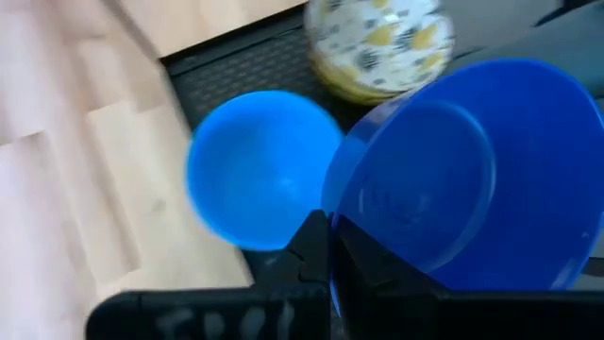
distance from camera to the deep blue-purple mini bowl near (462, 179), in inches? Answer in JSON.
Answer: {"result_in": 5.7}
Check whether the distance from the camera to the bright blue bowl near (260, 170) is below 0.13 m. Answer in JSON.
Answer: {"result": false}
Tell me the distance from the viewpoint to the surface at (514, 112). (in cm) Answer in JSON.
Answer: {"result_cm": 12.4}
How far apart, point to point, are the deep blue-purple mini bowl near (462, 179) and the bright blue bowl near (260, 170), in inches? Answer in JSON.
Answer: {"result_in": 6.8}
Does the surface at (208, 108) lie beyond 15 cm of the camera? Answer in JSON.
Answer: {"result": true}
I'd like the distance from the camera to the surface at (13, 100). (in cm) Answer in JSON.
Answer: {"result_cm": 28.5}
